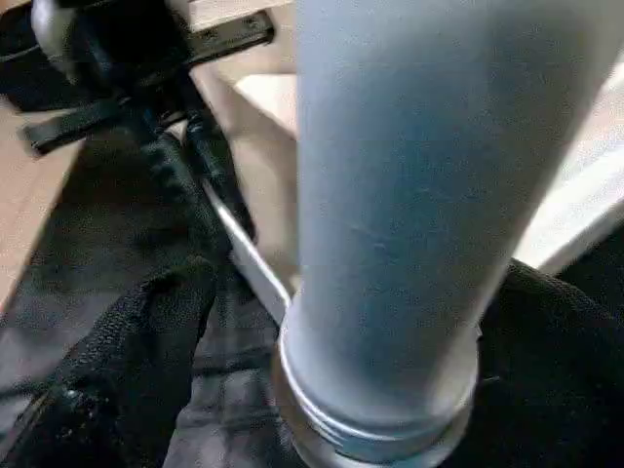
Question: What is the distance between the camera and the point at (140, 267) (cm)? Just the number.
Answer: 20.7

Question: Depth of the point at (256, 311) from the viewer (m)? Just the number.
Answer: 0.193

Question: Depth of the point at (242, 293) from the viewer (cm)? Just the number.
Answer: 19.9

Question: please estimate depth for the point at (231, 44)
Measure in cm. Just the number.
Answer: 20.0

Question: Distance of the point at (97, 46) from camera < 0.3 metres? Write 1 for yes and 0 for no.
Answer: 1

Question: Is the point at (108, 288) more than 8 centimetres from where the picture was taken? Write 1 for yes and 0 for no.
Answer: 1

